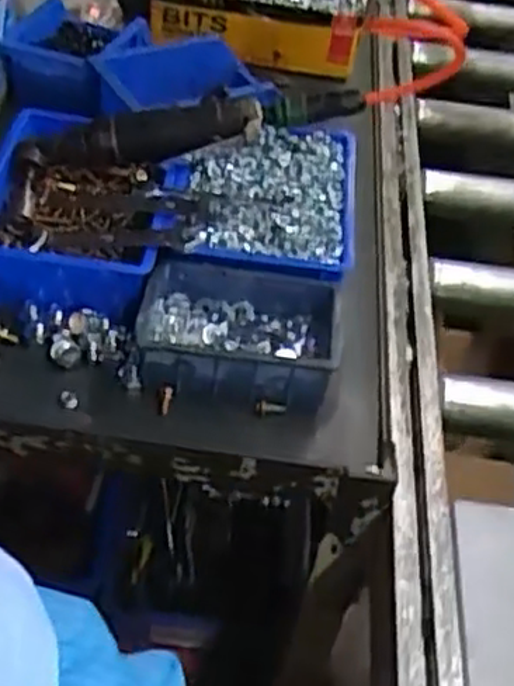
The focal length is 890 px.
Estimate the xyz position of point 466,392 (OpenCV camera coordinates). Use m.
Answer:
(0.170, 0.040, 0.723)

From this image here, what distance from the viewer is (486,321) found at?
4.336ft

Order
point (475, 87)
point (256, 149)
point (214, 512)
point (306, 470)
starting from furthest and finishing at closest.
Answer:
point (475, 87)
point (214, 512)
point (256, 149)
point (306, 470)

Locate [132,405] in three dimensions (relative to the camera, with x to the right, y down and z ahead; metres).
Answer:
(-0.089, 0.045, 0.633)

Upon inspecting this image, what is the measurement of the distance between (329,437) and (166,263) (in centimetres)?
17.8

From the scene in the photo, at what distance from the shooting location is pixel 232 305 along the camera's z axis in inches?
27.02

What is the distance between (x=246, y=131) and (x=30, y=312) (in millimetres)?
232

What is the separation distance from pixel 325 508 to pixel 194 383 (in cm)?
13.0

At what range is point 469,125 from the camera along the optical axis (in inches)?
41.70

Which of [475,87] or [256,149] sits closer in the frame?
[256,149]

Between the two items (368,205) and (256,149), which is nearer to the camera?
(256,149)

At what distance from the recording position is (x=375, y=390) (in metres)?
0.669

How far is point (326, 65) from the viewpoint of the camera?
1021 mm

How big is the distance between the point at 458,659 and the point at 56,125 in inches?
21.33

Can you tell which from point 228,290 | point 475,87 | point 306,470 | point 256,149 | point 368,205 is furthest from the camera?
point 475,87

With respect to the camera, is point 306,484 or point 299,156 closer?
point 306,484

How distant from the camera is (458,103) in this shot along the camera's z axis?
3.534 feet

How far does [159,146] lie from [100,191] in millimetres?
65

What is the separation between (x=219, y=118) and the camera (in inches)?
28.55

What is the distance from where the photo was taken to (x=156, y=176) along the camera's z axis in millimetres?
735

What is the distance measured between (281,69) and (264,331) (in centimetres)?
44.2

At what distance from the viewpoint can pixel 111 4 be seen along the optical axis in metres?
1.045

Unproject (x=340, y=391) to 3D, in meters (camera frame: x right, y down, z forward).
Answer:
(0.061, 0.035, 0.650)
